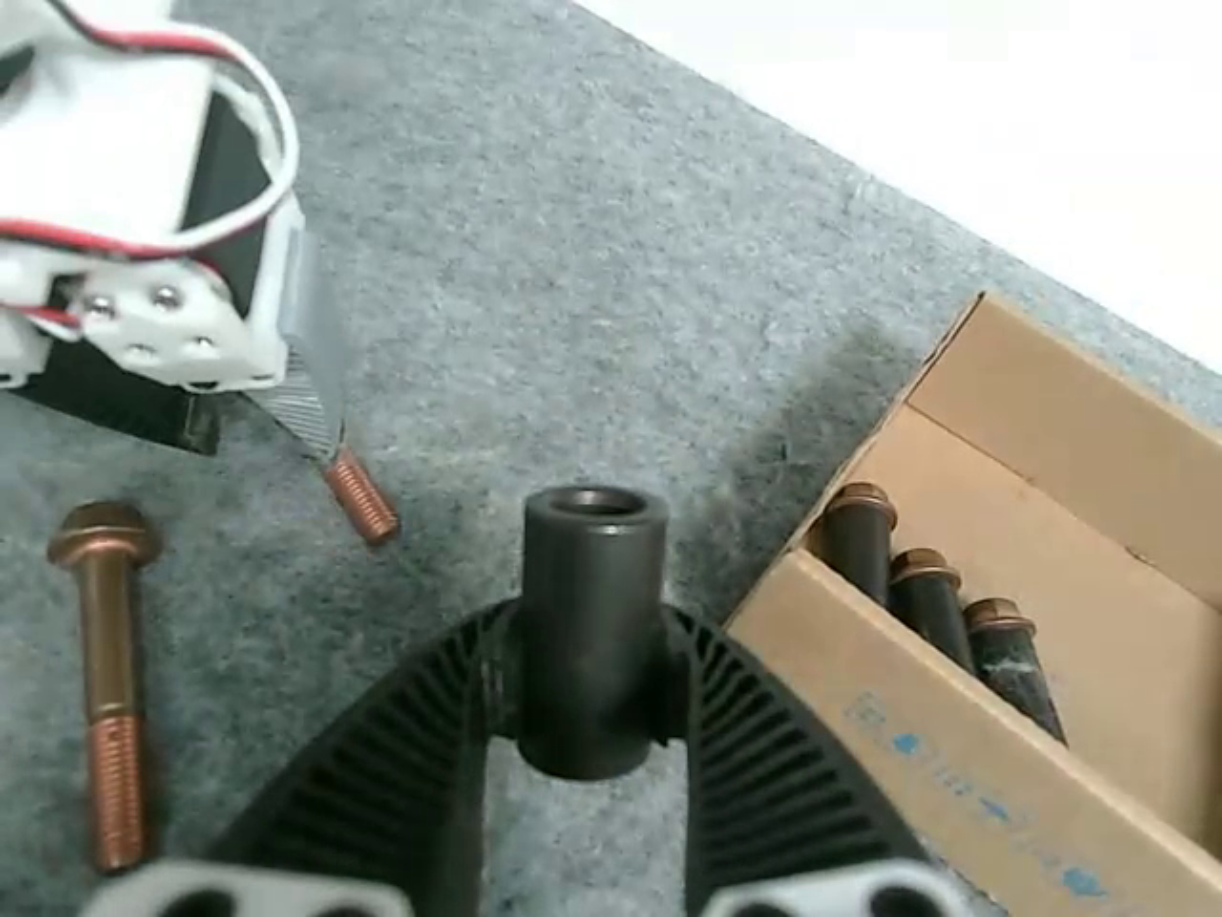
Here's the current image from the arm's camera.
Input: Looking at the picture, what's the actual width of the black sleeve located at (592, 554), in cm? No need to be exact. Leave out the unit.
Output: 2
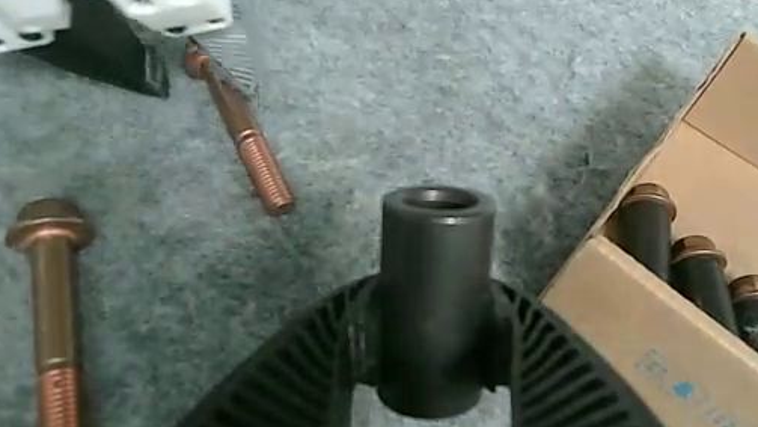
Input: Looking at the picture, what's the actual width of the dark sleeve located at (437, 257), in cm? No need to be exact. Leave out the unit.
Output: 2
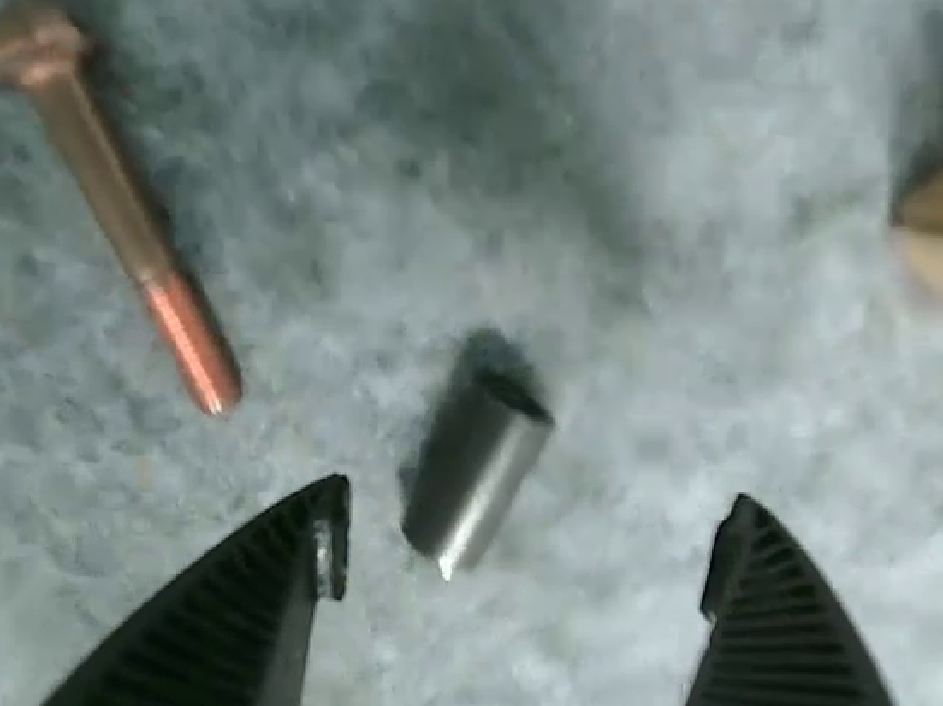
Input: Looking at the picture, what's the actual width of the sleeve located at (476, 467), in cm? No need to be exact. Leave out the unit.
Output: 2
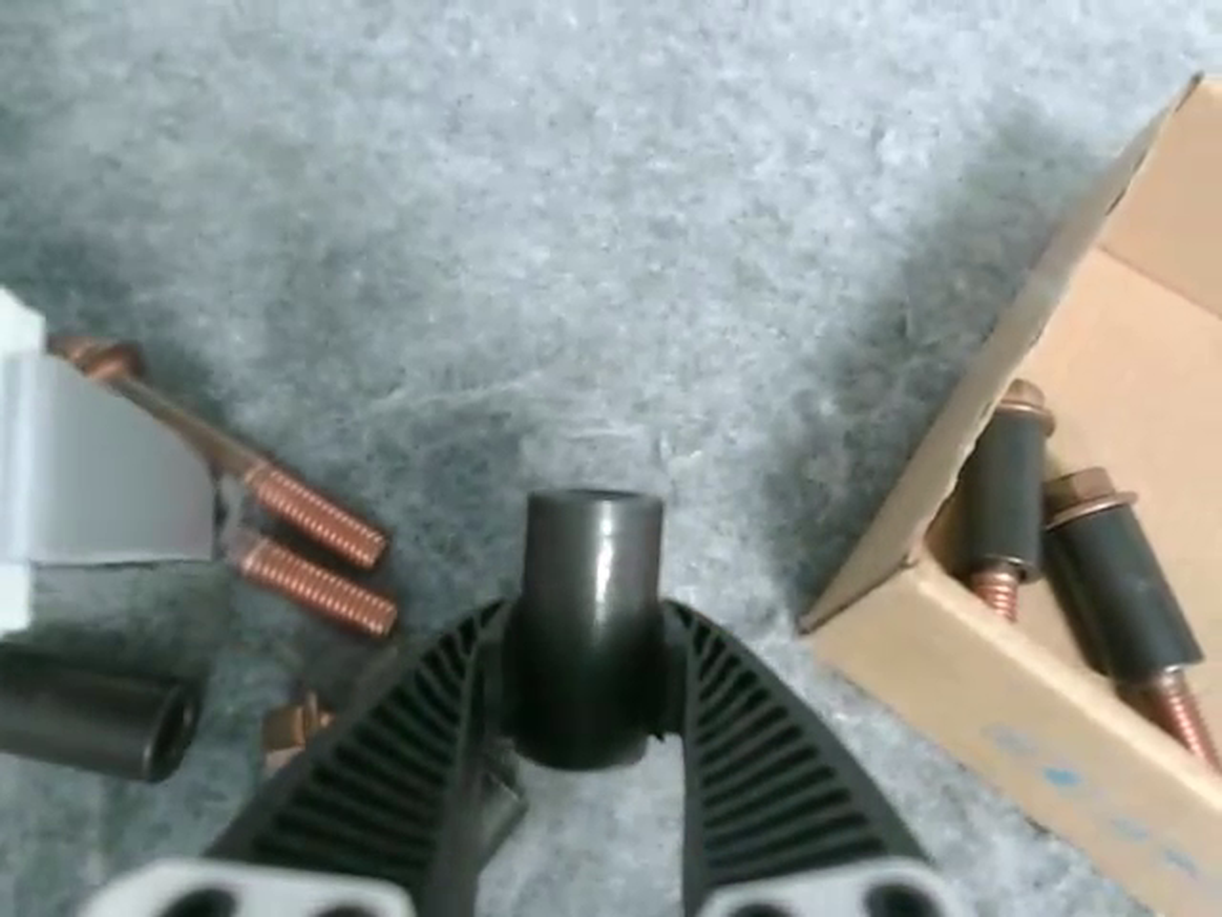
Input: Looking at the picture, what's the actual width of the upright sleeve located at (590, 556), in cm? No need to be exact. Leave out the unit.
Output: 2
